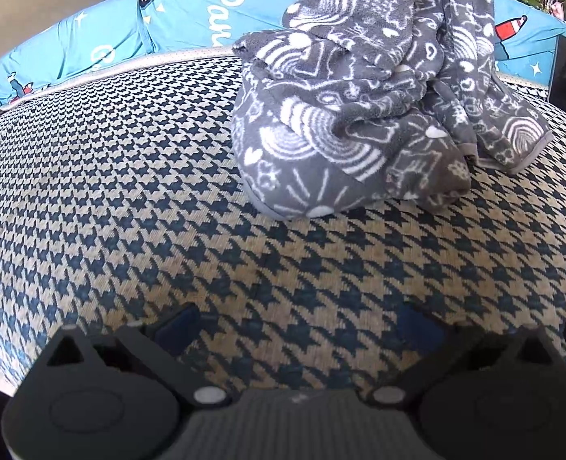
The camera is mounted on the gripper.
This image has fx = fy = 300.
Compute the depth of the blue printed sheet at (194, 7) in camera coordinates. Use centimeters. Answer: 41cm
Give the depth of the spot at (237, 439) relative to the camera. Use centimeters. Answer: 5cm
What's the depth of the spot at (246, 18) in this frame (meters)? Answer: 0.42m
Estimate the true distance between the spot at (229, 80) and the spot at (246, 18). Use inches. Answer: 8in
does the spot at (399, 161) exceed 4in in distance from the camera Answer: Yes
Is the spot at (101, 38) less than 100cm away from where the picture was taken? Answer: Yes
